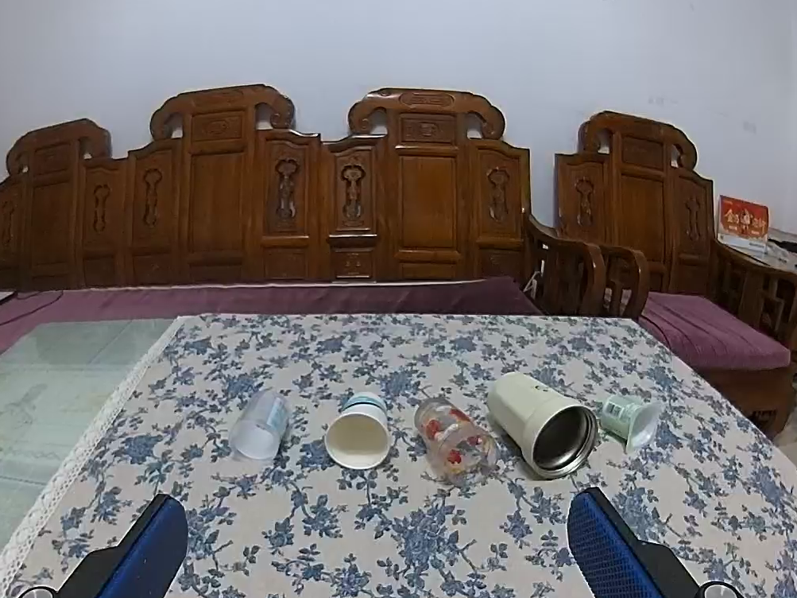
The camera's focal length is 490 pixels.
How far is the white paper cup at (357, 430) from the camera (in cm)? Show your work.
True size ~ 6.9 cm
Edge pixels: (325, 435), (388, 427)
Size in the image = sqrt((388 - 325)**2 + (435 - 427)**2) = 64 px
Depth = focal length * true size / size in the image = 490 * 6.9 / 64 = 52.8 cm
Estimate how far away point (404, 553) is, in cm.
42.5
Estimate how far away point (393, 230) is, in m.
1.57
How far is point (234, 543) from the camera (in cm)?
42.7
